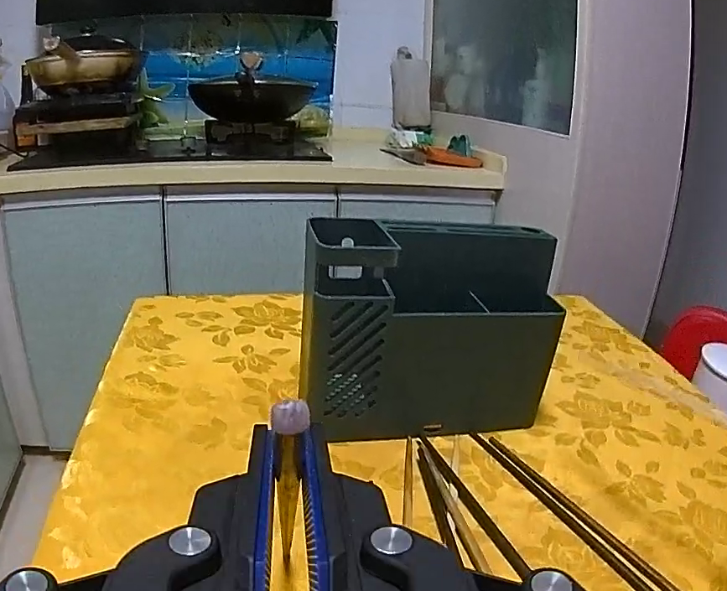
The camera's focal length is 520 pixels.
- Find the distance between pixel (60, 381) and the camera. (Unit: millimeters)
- 1083 millimeters
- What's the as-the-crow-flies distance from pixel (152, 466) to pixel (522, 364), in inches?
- 12.0 inches
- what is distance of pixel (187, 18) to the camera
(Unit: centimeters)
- 132.3 centimeters
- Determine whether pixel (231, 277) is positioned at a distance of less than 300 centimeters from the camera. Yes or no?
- Yes
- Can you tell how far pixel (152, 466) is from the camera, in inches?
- 13.8 inches
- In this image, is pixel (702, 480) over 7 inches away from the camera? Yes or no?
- Yes
